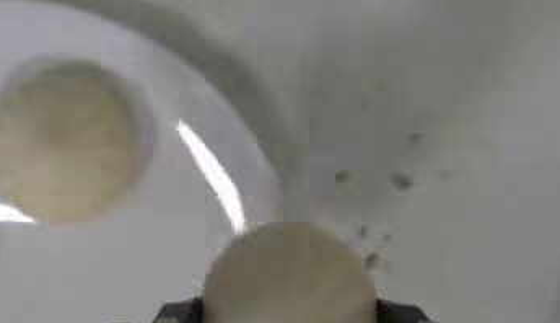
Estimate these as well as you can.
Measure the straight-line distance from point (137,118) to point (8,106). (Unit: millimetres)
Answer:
69
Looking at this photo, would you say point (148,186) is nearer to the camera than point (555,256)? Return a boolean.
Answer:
true
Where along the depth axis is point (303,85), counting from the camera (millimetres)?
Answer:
350
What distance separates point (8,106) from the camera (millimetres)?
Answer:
292
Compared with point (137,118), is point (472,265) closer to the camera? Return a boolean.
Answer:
false
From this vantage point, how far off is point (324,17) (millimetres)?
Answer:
351
